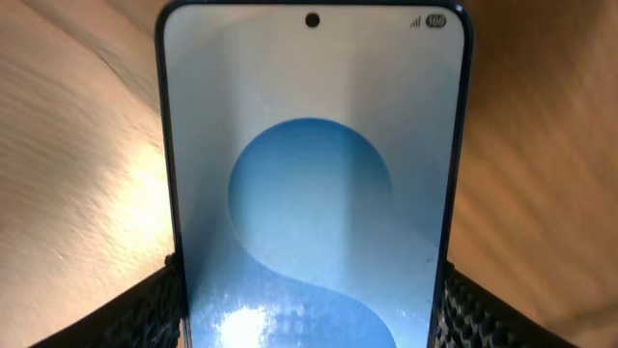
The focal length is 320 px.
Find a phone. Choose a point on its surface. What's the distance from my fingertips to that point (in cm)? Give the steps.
Where the fingertips would meet: pixel (307, 285), depth ≈ 9.5 cm
Phone: pixel (314, 90), depth ≈ 7.5 cm
Ahead = object depth - fingertip depth = 7.5 - 9.5 = -2.0 cm
Right of the fingertips ≈ 0.2 cm
Down from the fingertips ≈ -5.4 cm
Total distance = √(ahead² + right² + down²) = √((-2.0)² + 0.2² + (-5.4)²) = 5.8 cm
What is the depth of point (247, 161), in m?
0.078
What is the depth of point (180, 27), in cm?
7.1
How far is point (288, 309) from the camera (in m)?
0.088
